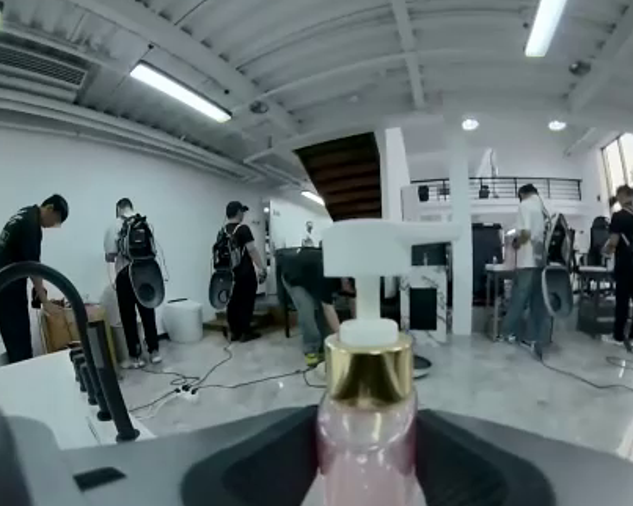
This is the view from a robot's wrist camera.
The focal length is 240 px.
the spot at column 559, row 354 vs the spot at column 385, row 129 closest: the spot at column 559, row 354
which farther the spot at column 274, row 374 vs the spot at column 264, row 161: the spot at column 264, row 161
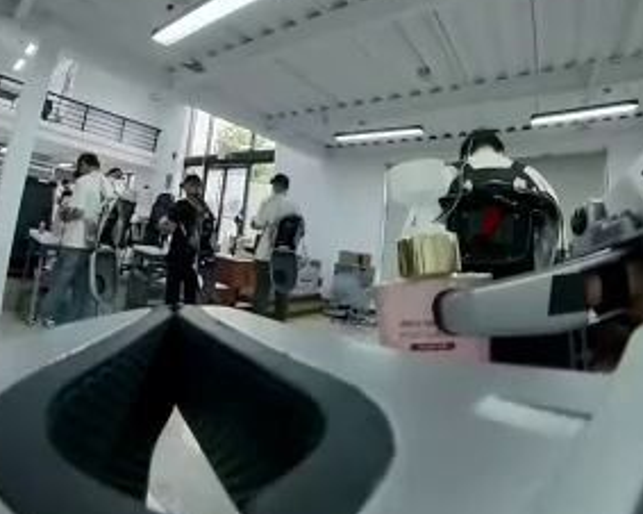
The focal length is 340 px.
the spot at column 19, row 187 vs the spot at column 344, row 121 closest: the spot at column 19, row 187
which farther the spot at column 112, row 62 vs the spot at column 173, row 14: the spot at column 112, row 62
